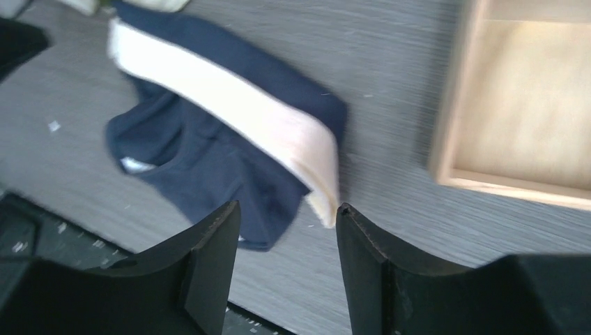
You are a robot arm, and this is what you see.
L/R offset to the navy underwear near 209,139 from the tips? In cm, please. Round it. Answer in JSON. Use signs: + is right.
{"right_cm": -7}

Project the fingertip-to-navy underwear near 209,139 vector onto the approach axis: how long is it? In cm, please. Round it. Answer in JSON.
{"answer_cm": 12}

